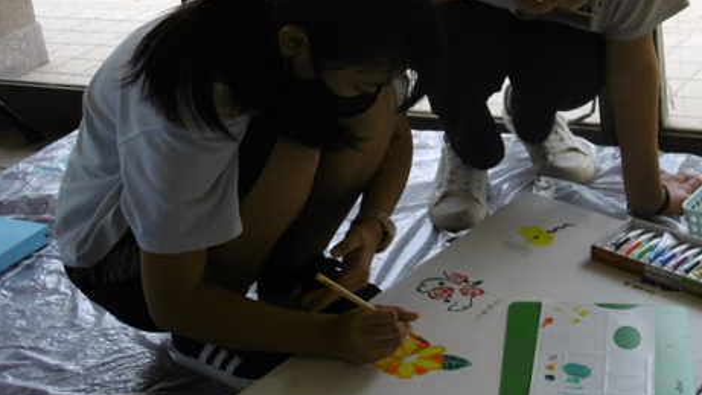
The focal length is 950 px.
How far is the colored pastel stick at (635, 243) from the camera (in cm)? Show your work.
Edge pixels: (623, 253), (652, 231)
Physical span ≈ 5.3 cm
Span in pixels = √((652 − 623)² + (253 − 231)²) = 36 px
Depth = focal length × physical span ÷ span in pixels = 950 × 5.3 ÷ 36 = 139.9 cm
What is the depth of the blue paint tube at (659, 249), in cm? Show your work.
Edge pixels: (641, 258), (673, 236)
Physical span ≈ 5.6 cm
Span in pixels = √((673 − 641)² + (258 − 236)²) = 39 px
Depth = focal length × physical span ÷ span in pixels = 950 × 5.6 ÷ 39 = 136.4 cm
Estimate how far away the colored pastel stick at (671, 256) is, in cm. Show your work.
Edge pixels: (656, 265), (689, 244)
Physical span ≈ 5.6 cm
Span in pixels = √((689 − 656)² + (265 − 244)²) = 39 px
Depth = focal length × physical span ÷ span in pixels = 950 × 5.6 ÷ 39 = 136.4 cm
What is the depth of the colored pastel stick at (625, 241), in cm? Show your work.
Edge pixels: (610, 249), (647, 232)
Physical span ≈ 6.1 cm
Span in pixels = √((647 − 610)² + (249 − 232)²) = 41 px
Depth = focal length × physical span ÷ span in pixels = 950 × 6.1 ÷ 41 = 141.3 cm
